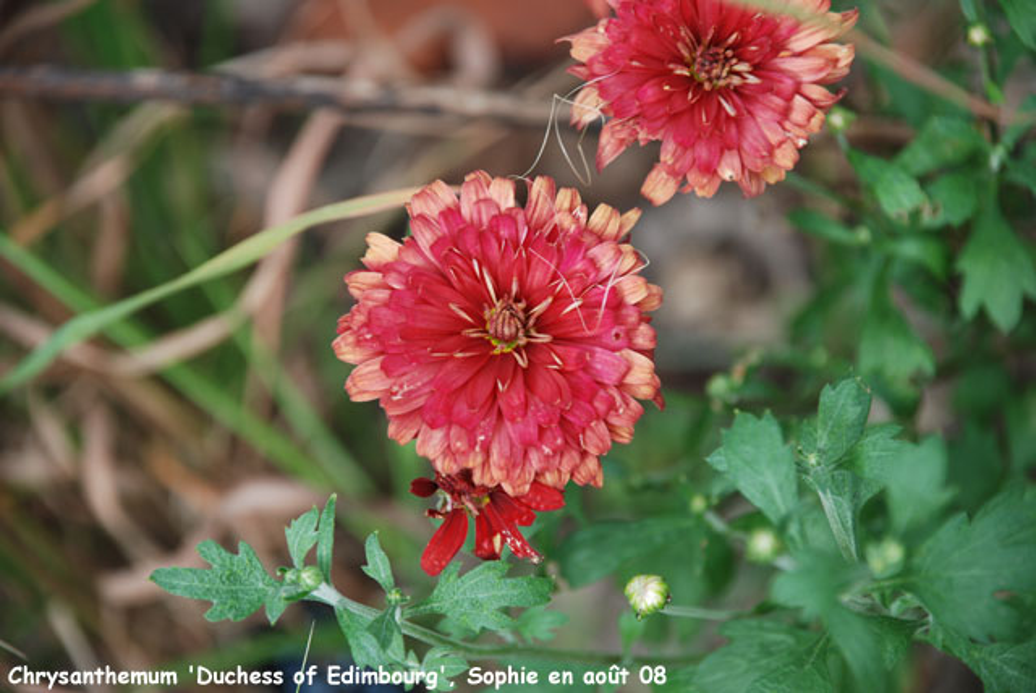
(1) Need depth of the red petal at (445, 543) from the camera. Give it in millimeters. Answer in JSON.
Solution: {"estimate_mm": 175}
(2) Could you tell me how far apart the green leaf at (483, 596) and the red petal at (445, 543) really are? Give it in millimeters. Answer in JSON.
Solution: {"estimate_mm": 11}
(3) I'd like the distance from the camera to the green stem at (483, 648). Give it in millimeters. Answer in JSON.
Solution: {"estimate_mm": 184}
(4) What's the actual width across the red petal at (445, 543)? Give it in millimeters. Answer in JSON.
Solution: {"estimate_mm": 5}
